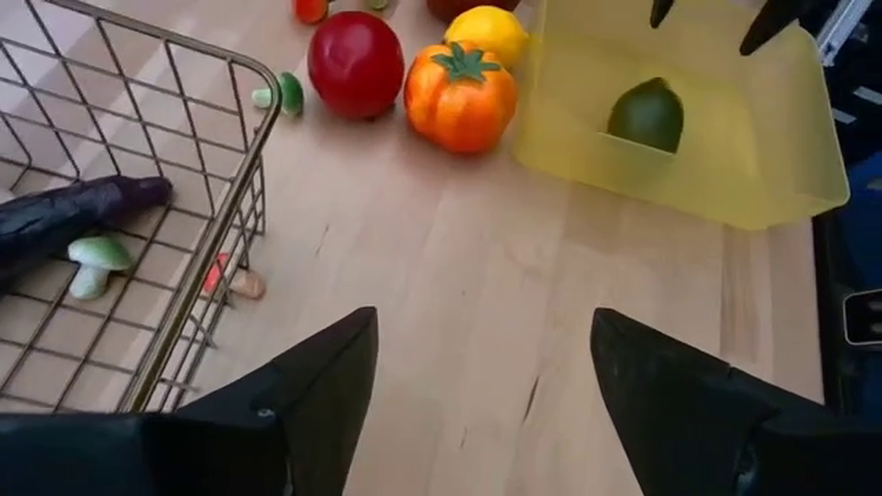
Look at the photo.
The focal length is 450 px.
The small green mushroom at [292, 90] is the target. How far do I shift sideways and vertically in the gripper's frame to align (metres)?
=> You'd move 0.118 metres left and 0.056 metres up.
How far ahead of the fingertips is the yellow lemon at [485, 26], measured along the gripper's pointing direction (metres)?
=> Approx. 0.282 metres.
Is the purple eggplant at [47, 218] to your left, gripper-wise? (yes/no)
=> yes
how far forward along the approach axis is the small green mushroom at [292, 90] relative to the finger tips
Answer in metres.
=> 0.236 metres in the pointing direction.
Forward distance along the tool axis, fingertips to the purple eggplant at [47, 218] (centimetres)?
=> I'd say 13.4 centimetres.
